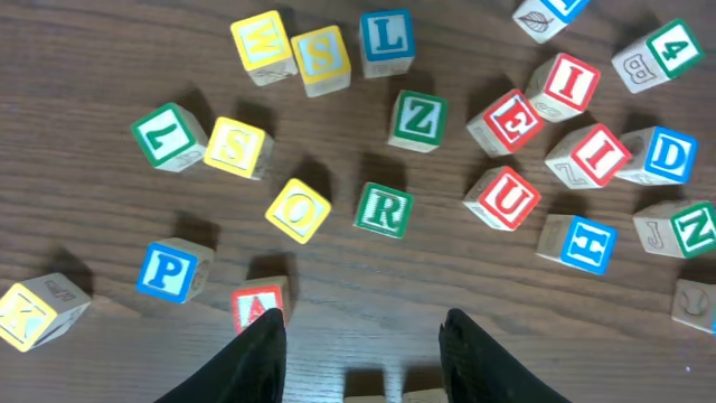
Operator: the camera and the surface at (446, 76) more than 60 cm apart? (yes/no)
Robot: no
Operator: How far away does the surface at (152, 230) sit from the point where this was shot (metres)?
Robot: roughly 0.242 m
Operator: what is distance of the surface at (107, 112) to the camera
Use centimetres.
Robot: roughly 24.2 cm
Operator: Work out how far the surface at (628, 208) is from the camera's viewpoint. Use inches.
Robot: roughly 10.2 in
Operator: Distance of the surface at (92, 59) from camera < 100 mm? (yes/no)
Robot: no
